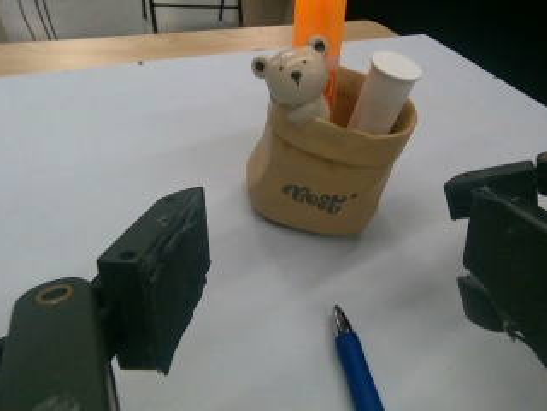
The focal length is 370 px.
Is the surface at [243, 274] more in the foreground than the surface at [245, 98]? yes
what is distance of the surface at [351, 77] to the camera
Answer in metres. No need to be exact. 0.22
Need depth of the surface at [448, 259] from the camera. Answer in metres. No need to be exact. 0.23
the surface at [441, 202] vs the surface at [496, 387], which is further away surface at [441, 202]
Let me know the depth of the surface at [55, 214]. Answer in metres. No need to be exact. 0.21
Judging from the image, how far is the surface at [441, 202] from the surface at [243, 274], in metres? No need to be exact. 0.16
